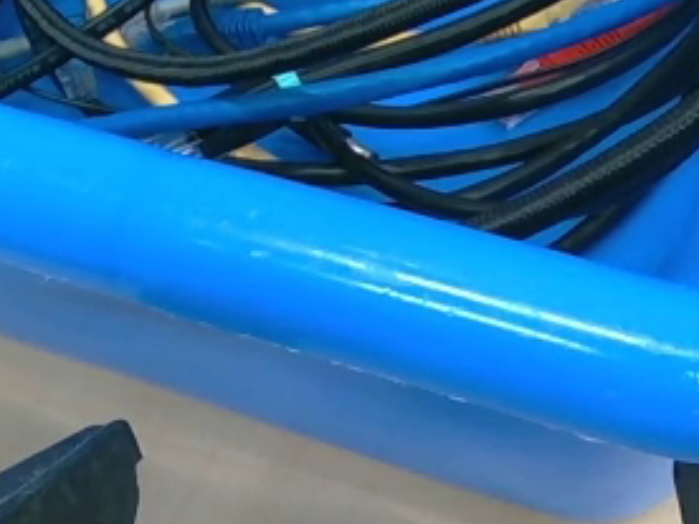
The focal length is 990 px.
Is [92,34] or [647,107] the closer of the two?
[647,107]

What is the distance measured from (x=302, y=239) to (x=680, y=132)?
2.99 inches

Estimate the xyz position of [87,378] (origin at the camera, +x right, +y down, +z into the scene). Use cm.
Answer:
(-6.4, 2.9, 25.0)

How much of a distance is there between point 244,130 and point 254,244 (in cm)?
13.7

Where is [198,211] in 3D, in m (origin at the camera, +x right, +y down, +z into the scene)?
(-0.016, -0.005, 0.109)

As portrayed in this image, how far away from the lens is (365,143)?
0.823 feet

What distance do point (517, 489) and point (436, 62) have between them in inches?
3.94

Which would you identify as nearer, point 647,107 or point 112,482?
point 112,482

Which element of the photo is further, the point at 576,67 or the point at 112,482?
the point at 576,67

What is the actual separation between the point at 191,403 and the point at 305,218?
0.470 ft

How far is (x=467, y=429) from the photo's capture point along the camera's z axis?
0.571ft

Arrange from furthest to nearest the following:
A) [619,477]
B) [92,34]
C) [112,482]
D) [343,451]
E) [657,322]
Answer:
[92,34] > [343,451] > [619,477] > [112,482] > [657,322]

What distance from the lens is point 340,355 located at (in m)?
0.106

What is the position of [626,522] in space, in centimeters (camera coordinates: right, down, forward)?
(6.0, 5.7, 20.7)

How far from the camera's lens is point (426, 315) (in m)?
0.098

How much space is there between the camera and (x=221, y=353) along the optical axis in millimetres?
191

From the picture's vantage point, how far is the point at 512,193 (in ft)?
0.759

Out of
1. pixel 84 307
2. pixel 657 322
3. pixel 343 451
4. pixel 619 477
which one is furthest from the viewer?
pixel 343 451

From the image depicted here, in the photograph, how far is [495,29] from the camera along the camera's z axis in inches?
9.12

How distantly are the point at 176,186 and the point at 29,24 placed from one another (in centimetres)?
18.6

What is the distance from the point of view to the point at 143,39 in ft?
0.970

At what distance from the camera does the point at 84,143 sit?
0.383ft
